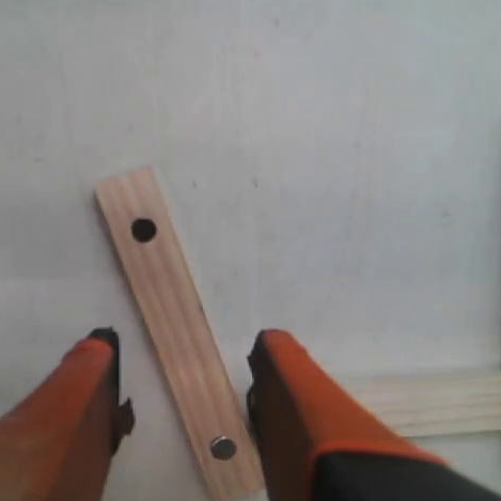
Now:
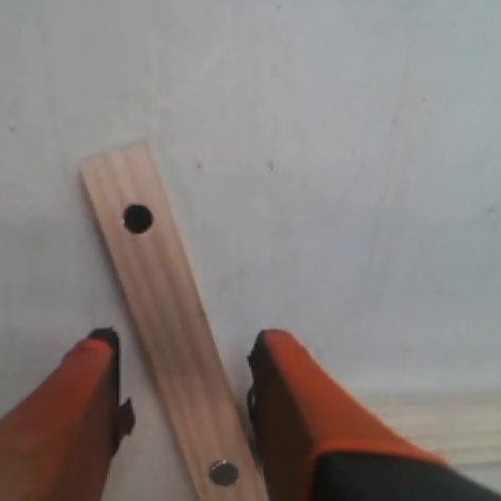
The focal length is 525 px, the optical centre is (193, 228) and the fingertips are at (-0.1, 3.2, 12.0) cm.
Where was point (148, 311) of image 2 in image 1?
[154, 309]
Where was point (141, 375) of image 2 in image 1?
[148, 364]
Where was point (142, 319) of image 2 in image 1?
[149, 316]
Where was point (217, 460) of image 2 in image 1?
[217, 437]
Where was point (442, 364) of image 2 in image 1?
[412, 348]
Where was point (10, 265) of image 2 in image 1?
[33, 273]
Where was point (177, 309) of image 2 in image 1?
[179, 306]
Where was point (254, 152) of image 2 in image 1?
[241, 172]
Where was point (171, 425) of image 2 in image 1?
[176, 406]
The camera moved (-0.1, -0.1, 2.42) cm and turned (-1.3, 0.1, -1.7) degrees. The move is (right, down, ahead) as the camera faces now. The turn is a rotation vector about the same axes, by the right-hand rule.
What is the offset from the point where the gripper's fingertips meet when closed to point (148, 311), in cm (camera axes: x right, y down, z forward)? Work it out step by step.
In image 1: (154, 309)
Lens distortion: small
Corrected for the turn = (154, 309) rotated by (1.3, -0.1, 1.7) degrees = (151, 296)
Disparity in y = 296 - 311 = -15 px
Pixels from centre = 296 - 228 = 68 px
Depth = (focal length * move down - pixels from centre * move ahead) / disparity = (525 * (-0.1) - 68 * 2.42) / (-15) = (-52.5 - 164.56) / (-15) = -217.06 / (-15) = 14.5 cm
Right of the camera = (x - centre x) * depth / focal length = (148 - 193) * 14.5 / 525 = -1.2 cm
Down from the camera = (y - centre y) * depth / focal length = (311 - 228) * 14.5 / 525 = 2.3 cm
Offset = (right, down, depth) - fingertips = (-1.2, 2.3, 14.5) - (-0.1, 3.2, 12.0) = (-1.1, -0.9, 2.5) cm
Would closing now pinch that exact spot? no
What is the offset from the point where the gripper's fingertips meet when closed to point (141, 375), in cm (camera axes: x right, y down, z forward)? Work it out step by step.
In image 1: (148, 364)
Lens distortion: small
Corrected for the turn = (148, 364) rotated by (1.3, -0.1, 1.7) degrees = (144, 350)
Disparity in y = 350 - 375 = -25 px
Pixels from centre = 350 - 228 = 122 px
Depth = (focal length * move down - pixels from centre * move ahead) / disparity = (525 * (-0.1) - 122 * 2.42) / (-25) = (-52.5 - 295.24) / (-25) = -347.74 / (-25) = 13.9 cm
Right of the camera = (x - centre x) * depth / focal length = (141 - 193) * 13.9 / 525 = -1.4 cm
Down from the camera = (y - centre y) * depth / focal length = (375 - 228) * 13.9 / 525 = 3.9 cm
Offset = (right, down, depth) - fingertips = (-1.4, 3.9, 13.9) - (-0.1, 3.2, 12.0) = (-1.3, 0.7, 1.9) cm
Would closing now pinch that exact spot? no
